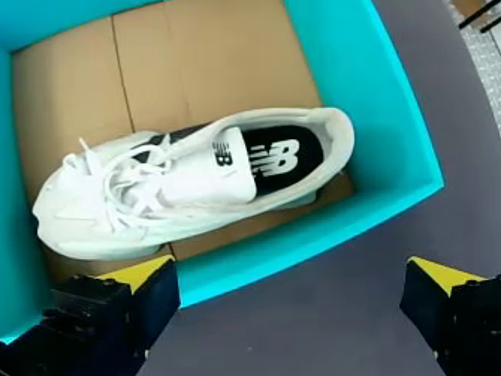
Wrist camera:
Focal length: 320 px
> Confirm or deny: the shoe at (145, 190) is wider than 0.03 m. Return a boolean.
true
> distance from the white logo at (275, 161) to the tongue at (213, 176) (meters)?
roughly 0.085 m
> Which object has the greater depth, the white logo at (275, 161) or the shoe at (145, 190)?
the white logo
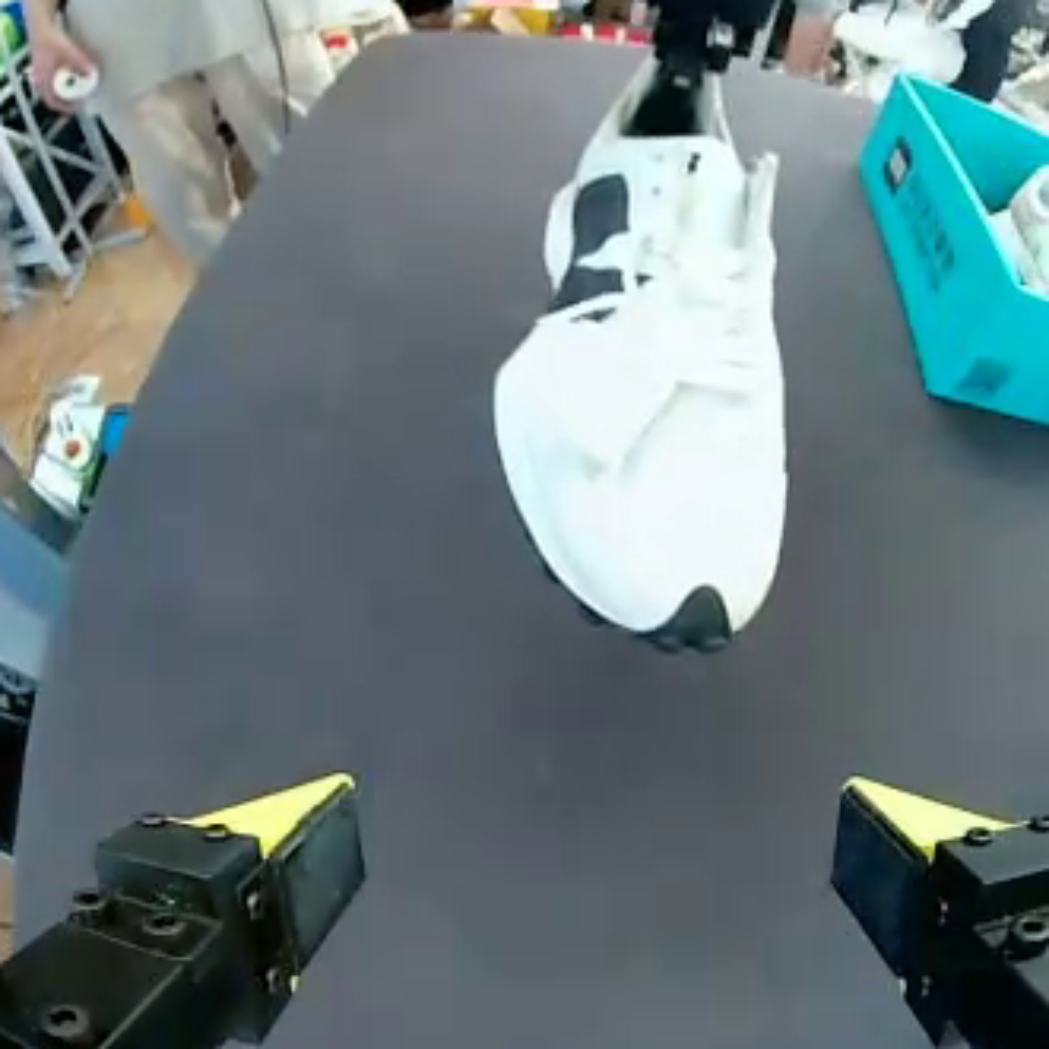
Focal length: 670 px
> distance from the shoebox at (1003, 347) to the shoe at (635, 400) (meters)?
roughly 0.397 m
> Which object has the greater depth, the shoebox at (1003, 347) or the shoe at (635, 400)?
the shoebox
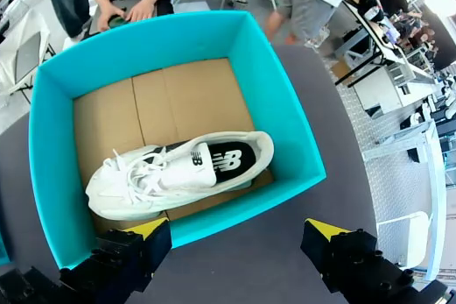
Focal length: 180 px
> distance from the box at (130, 51) to the shoe at (151, 180) (meters)?
roughly 0.218 m
